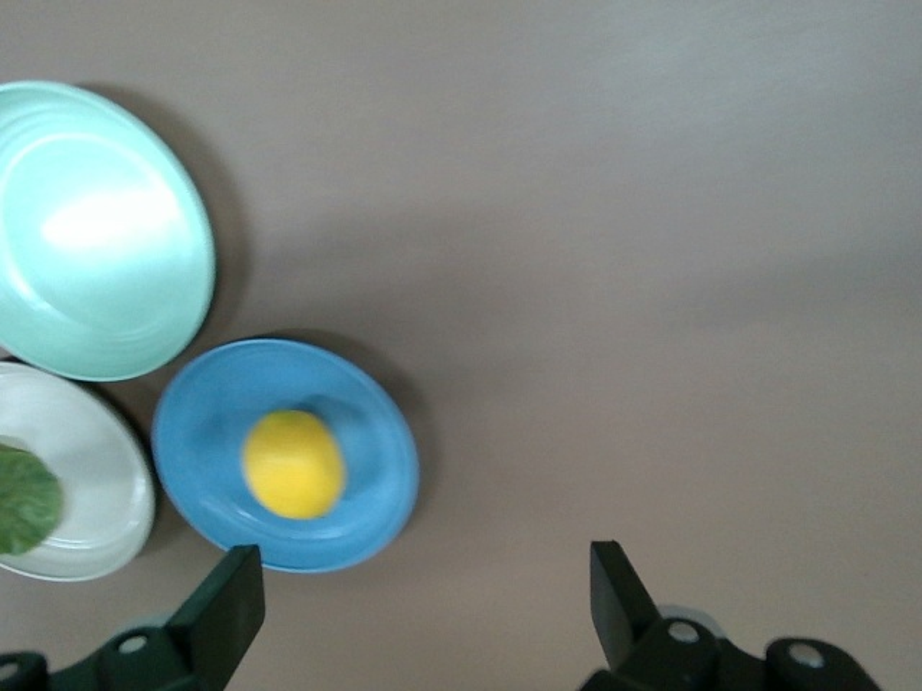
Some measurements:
| the empty mint-green plate located at <95, 231> from gripper fingertips | 359 mm |
| the yellow lemon from gripper fingertips | 235 mm |
| the blue plate located at <196, 432> from gripper fingertips | 328 mm |
